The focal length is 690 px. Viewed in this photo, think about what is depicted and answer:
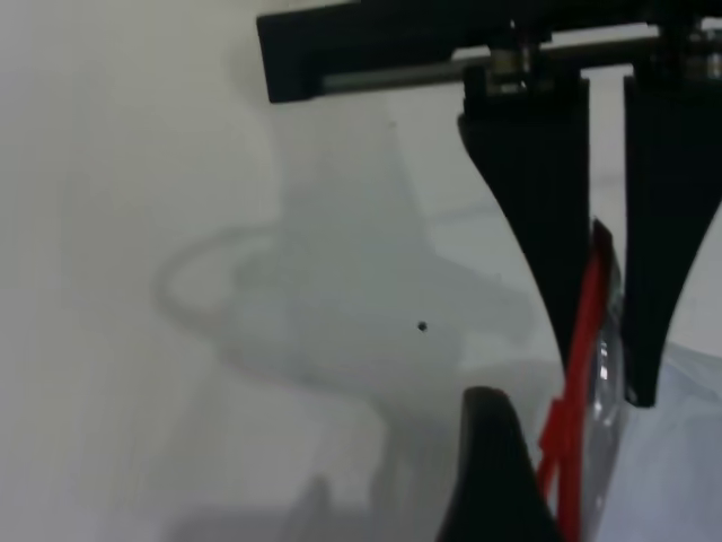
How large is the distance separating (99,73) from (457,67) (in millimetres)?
234

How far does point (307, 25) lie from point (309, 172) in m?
0.17

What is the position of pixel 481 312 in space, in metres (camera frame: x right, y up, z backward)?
(0.053, -0.016, -0.325)

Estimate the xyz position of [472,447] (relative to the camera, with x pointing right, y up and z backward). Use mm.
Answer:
(15, -25, -102)

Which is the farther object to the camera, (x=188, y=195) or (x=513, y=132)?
(x=188, y=195)

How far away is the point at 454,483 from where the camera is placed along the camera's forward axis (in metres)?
0.09

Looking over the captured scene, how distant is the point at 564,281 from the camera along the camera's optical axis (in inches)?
6.38

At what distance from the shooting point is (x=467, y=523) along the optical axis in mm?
85

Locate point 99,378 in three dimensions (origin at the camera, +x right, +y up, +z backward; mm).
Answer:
(-113, -42, -292)

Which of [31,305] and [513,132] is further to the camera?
[31,305]

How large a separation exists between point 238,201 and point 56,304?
0.09 m

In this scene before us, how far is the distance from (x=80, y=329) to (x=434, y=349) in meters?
0.15

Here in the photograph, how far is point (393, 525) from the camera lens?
288mm

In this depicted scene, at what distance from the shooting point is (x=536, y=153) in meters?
0.15

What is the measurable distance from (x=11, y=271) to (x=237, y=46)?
0.15m

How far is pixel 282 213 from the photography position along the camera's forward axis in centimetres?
32.6

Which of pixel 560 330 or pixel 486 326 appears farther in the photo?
pixel 486 326

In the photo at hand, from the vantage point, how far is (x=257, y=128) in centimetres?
33.9

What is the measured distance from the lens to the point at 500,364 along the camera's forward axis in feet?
1.04

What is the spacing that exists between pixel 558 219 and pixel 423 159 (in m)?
0.20

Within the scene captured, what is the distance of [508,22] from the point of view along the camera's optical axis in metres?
0.14
